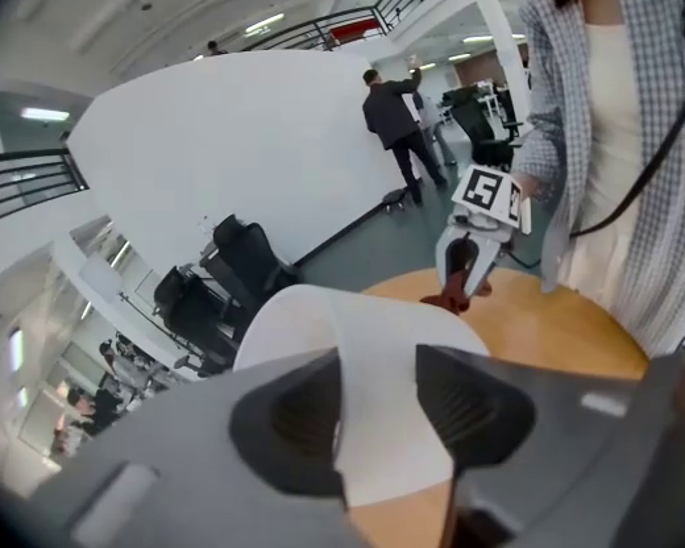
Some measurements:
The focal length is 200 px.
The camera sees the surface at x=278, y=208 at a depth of 221 cm.
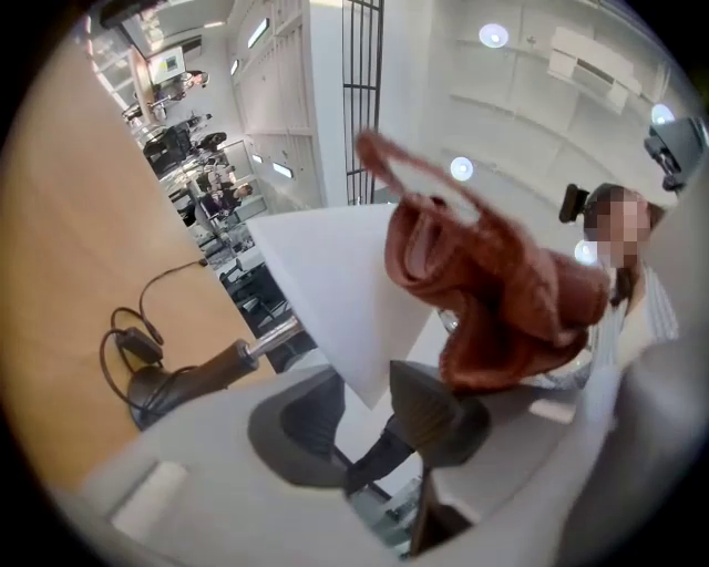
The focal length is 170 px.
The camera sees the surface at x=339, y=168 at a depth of 227 cm.
